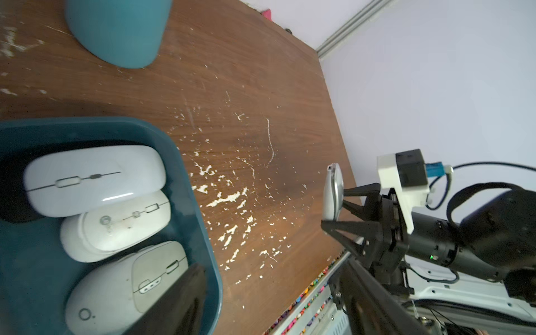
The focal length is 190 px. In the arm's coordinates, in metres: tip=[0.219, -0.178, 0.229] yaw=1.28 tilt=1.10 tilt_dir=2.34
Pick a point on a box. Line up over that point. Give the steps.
Box: at (200, 221)
Where the gripper would land: (161, 263)
Gap right in the picture: about 0.027 m
Gap up in the picture: about 0.043 m
Picture right, in the arm's axes = (cos(yaw), sin(yaw)) = (cos(1.28), sin(1.28)) = (0.287, 0.958)
Picture up, in the arm's axes = (-sin(yaw), cos(yaw)) = (-0.958, 0.287)
Move = gap right * picture right + gap up * picture up = 0.027 * (0.287, 0.958) + 0.043 * (-0.958, 0.287) = (-0.033, 0.038) m
Target = tip + move = (0.219, -0.178) + (-0.033, 0.038) = (0.186, -0.140) m
Distance to move = sqrt((-0.033)^2 + 0.038^2) = 0.050 m
Already lined up (within 0.02 m)? 0.050 >= 0.02, so no
